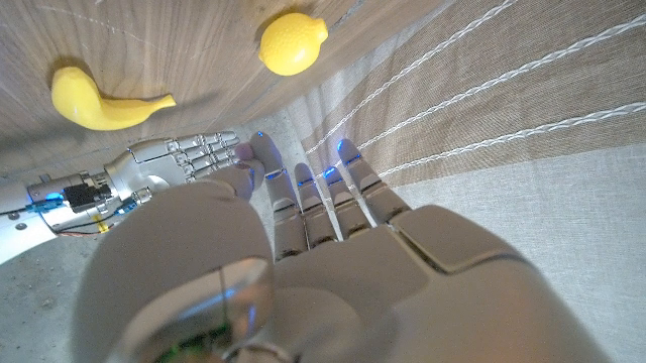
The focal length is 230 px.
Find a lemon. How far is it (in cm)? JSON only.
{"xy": [291, 43], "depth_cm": 23.9}
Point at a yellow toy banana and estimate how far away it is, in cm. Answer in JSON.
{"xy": [96, 100], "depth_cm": 22.4}
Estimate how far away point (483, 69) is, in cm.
42.1
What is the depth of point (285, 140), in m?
0.937
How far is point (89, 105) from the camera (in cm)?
22.3
